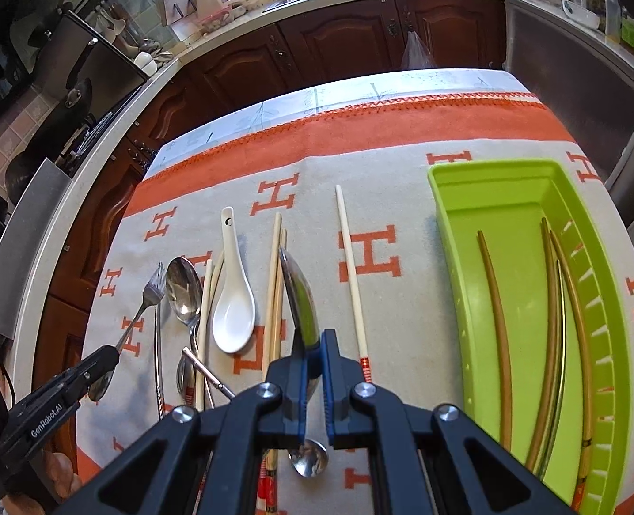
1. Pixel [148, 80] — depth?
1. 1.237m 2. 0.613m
2
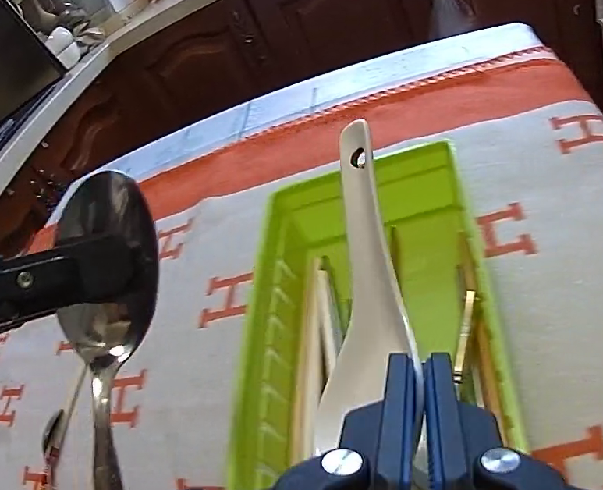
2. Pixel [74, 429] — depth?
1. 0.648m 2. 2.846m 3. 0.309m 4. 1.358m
3
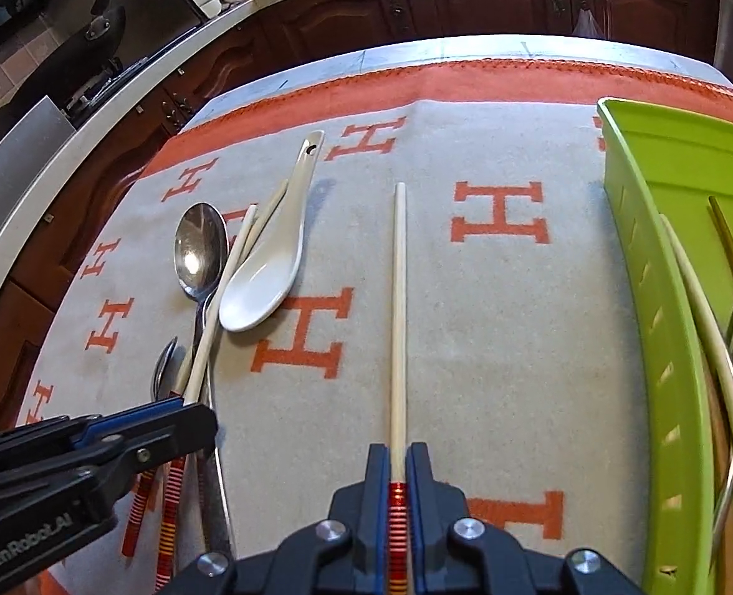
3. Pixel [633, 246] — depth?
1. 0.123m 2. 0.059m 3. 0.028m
1
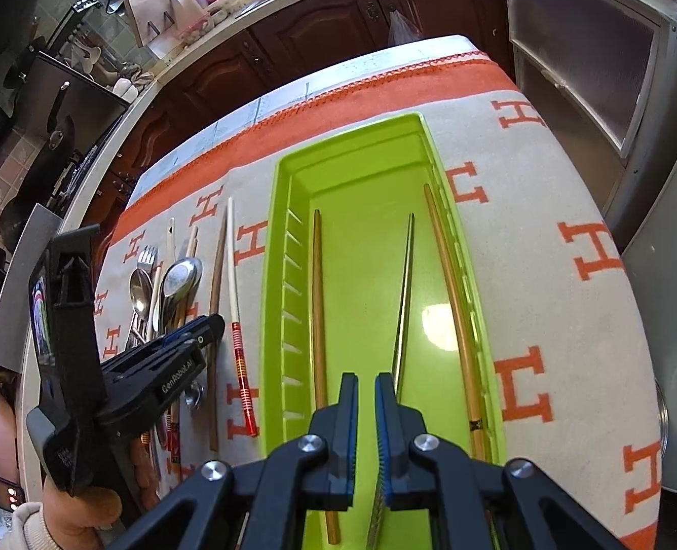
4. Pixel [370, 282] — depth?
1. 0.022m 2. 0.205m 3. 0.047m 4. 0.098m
2
